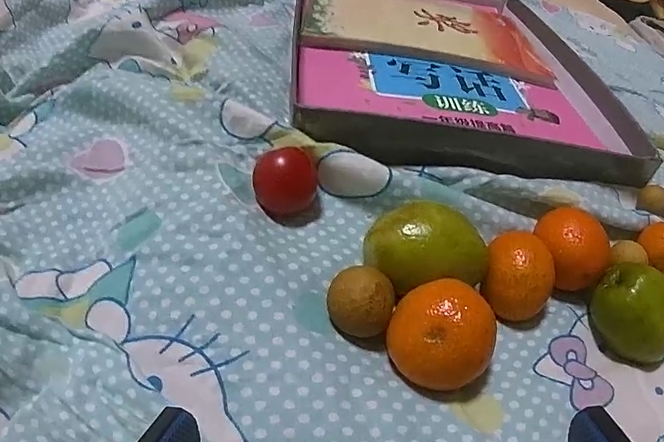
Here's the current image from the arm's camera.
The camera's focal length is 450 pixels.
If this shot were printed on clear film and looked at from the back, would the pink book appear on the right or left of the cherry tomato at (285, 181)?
Left
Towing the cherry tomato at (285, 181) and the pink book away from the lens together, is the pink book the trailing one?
No
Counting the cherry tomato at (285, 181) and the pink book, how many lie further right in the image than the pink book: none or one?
None
